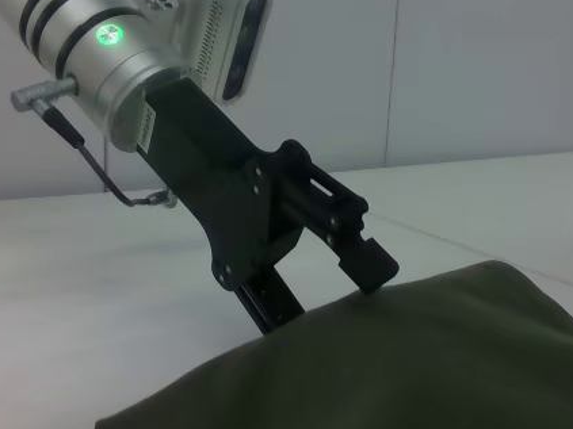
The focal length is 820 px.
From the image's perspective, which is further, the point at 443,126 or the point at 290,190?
the point at 443,126

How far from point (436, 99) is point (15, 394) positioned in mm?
817

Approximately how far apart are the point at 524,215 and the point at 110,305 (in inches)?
18.94

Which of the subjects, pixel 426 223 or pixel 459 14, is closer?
pixel 426 223

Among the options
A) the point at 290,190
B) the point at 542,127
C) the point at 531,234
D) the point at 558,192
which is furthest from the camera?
the point at 542,127

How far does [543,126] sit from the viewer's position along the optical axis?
49.27 inches

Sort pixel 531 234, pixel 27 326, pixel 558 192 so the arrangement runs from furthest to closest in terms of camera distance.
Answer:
pixel 558 192, pixel 531 234, pixel 27 326

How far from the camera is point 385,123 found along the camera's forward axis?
3.515 ft

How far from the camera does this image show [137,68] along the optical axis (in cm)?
42.5

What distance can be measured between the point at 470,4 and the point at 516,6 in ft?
0.299

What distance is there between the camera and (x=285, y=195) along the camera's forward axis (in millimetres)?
388

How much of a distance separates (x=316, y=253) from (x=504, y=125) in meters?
0.628

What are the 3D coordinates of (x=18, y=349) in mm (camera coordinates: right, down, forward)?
(-146, 74, 458)

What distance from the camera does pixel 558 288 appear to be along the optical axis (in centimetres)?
61.4

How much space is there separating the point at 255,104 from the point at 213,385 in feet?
1.935

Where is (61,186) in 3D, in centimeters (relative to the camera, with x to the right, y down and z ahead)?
(-22.8, -2.9, 83.8)

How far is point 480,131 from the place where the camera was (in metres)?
1.177

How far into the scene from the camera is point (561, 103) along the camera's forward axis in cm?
125.8

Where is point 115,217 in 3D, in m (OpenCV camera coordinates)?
(-0.155, 0.002, 0.751)

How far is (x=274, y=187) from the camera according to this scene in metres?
0.387

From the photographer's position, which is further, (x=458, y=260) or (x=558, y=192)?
(x=558, y=192)

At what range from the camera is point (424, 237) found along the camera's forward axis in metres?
0.740

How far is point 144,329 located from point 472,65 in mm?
773
